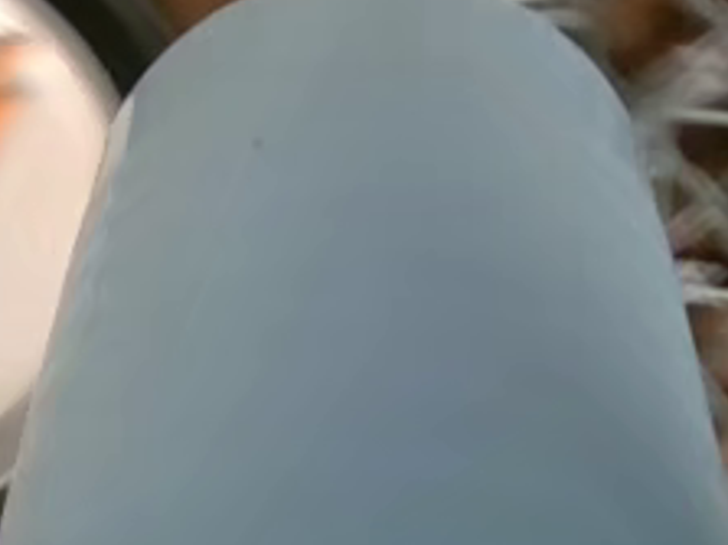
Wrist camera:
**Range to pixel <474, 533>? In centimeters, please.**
Approximately 6cm.

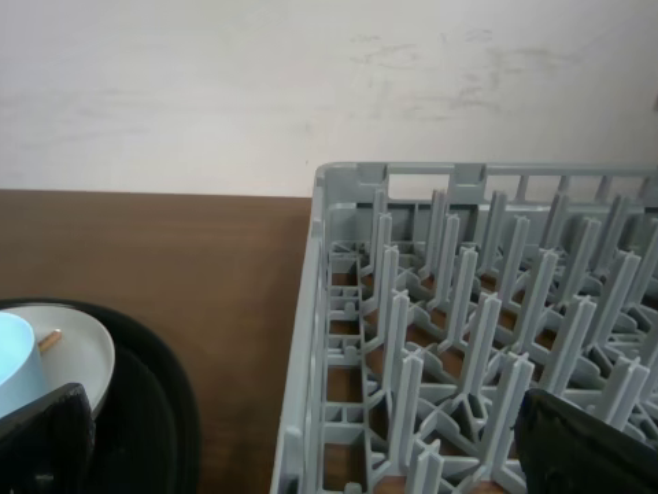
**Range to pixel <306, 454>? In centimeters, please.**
Approximately 18cm.

